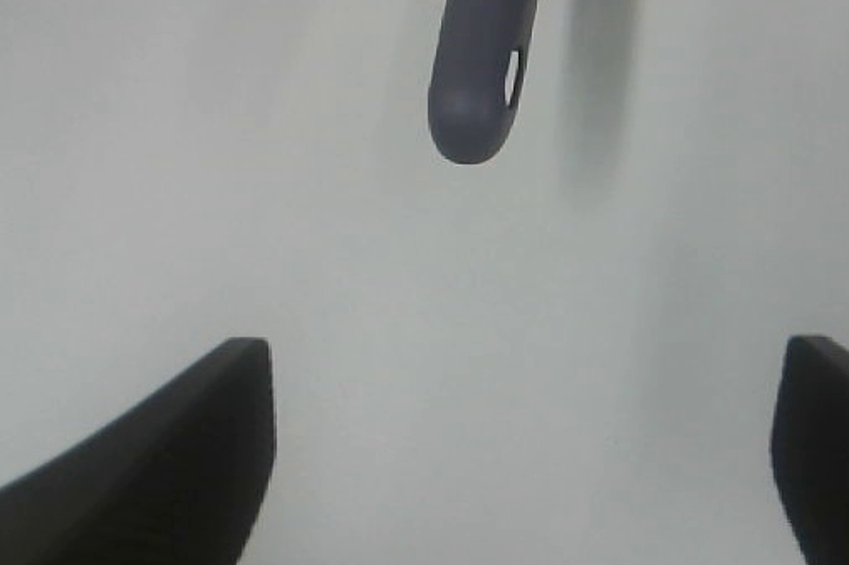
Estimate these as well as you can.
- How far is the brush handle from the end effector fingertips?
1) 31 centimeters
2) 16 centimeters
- 2)
